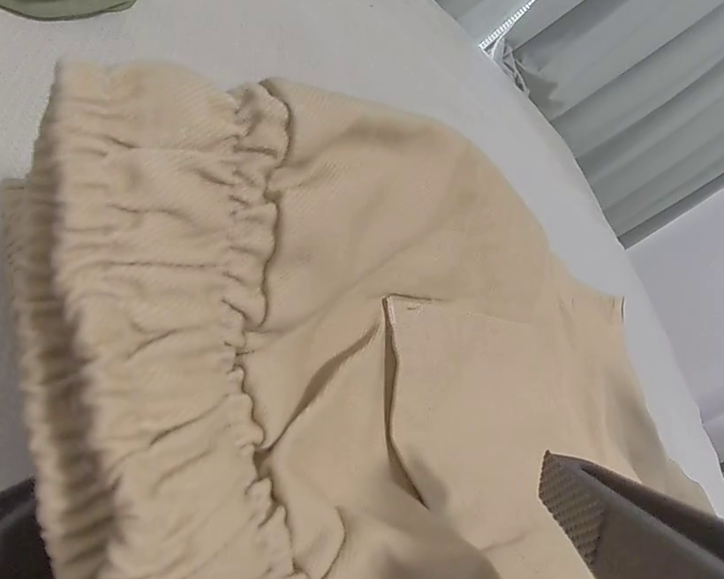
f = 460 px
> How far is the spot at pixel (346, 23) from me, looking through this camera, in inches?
Around 12.2 inches.
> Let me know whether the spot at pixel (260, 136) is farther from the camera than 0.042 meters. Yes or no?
Yes
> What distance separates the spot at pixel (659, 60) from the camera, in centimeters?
It's roughly 126.5 centimeters from the lens.
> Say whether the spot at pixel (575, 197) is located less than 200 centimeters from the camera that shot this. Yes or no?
Yes
